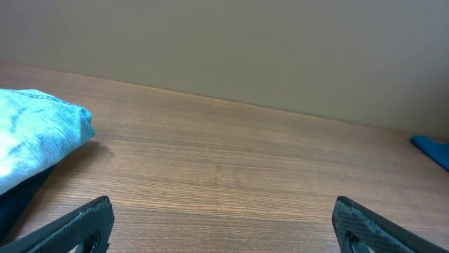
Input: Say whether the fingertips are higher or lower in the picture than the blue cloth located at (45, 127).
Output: lower
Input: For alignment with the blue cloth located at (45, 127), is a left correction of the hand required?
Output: yes
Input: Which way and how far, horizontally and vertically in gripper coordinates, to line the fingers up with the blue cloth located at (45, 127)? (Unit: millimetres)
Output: left by 214 mm and down by 47 mm
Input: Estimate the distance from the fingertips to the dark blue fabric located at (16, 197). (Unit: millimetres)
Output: approx. 258 mm
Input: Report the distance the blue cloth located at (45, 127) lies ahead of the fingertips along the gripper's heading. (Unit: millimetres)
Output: approx. 171 mm
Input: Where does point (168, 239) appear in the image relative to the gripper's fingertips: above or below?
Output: below
